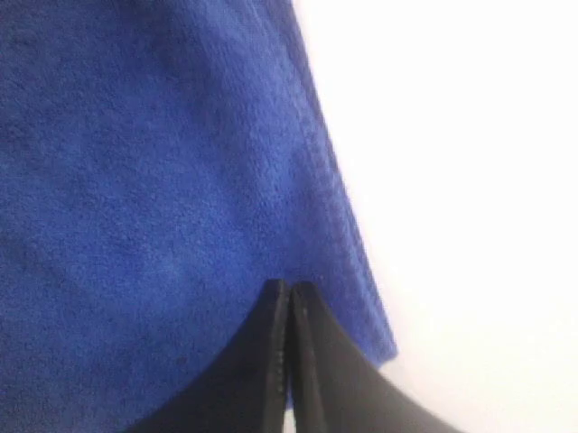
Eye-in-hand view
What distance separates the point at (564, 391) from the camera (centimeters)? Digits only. 13.6
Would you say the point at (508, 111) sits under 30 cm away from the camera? yes
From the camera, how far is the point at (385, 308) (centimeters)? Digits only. 14.0
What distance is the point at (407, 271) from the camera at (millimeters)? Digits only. 141
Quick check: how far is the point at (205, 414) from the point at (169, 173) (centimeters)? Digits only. 8.4
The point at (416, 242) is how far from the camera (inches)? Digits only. 5.6
